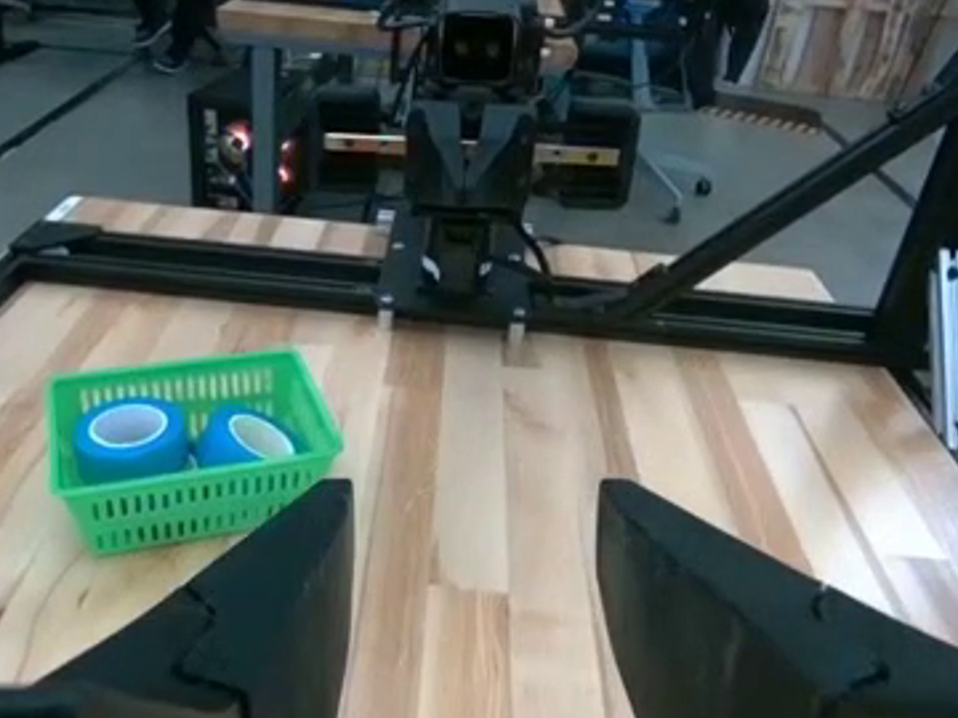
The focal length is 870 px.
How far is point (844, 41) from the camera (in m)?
4.620
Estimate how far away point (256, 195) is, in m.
2.084
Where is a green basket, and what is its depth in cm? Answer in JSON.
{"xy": [158, 511], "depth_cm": 45.5}
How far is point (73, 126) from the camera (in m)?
3.756
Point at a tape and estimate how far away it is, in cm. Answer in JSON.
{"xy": [134, 432], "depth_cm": 49.1}
